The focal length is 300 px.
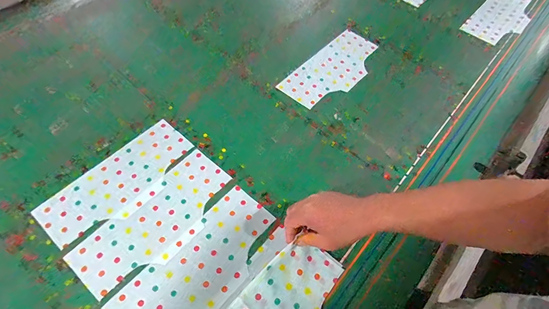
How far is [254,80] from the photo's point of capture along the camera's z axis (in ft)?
2.41

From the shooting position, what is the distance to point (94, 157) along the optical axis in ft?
2.16

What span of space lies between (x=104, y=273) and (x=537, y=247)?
642 millimetres

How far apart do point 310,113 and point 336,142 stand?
9.4 centimetres

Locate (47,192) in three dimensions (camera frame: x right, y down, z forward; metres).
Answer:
(-0.432, 0.074, 0.611)

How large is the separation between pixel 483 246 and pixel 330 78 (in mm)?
495

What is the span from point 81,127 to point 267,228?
482mm

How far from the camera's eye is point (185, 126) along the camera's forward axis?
686 millimetres

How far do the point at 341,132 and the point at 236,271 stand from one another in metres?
0.35

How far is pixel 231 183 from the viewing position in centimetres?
59.4

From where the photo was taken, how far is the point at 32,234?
0.56 metres

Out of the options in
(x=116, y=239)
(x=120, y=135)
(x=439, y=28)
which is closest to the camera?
(x=116, y=239)

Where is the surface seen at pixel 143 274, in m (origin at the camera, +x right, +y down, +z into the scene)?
(-0.215, 0.201, 0.511)

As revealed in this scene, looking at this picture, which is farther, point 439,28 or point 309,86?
point 439,28

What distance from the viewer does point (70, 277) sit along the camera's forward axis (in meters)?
0.52

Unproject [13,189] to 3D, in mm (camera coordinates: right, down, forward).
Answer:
(-493, 69, 612)

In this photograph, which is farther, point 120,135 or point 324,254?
point 120,135

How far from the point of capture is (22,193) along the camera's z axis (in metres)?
0.61

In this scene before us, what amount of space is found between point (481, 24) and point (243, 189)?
0.84 meters

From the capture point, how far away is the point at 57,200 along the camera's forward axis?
23.27 inches

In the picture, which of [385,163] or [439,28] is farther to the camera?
[439,28]

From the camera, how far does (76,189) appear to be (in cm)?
59.6

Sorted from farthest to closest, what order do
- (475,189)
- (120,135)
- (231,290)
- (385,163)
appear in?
(120,135)
(385,163)
(231,290)
(475,189)
